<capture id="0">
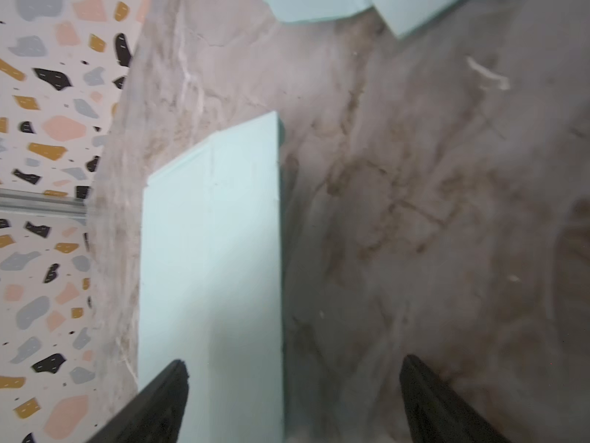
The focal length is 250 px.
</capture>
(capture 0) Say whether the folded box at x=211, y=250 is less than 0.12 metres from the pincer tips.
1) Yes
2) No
1
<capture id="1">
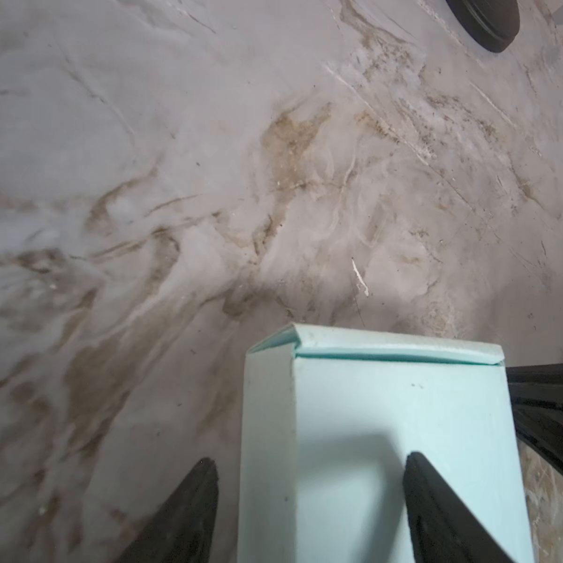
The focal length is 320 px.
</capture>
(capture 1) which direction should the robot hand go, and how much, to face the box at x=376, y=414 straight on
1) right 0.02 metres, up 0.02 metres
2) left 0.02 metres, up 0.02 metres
1
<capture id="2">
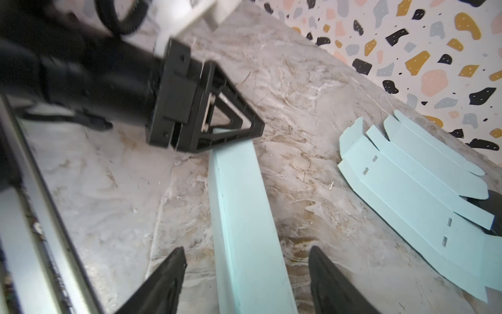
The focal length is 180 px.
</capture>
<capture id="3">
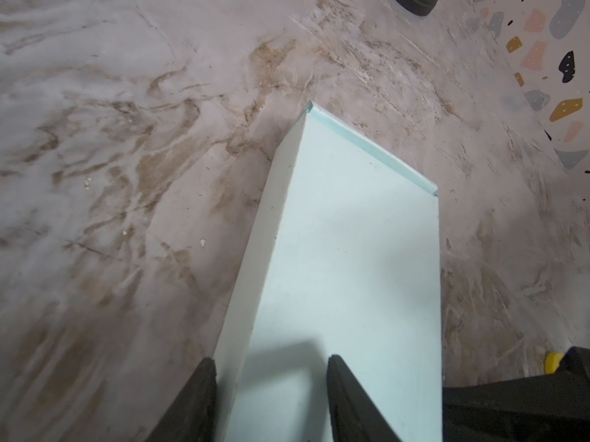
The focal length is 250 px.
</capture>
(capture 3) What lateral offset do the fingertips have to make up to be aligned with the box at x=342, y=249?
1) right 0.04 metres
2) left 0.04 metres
1
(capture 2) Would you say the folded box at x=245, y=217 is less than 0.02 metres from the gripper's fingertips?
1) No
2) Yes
1
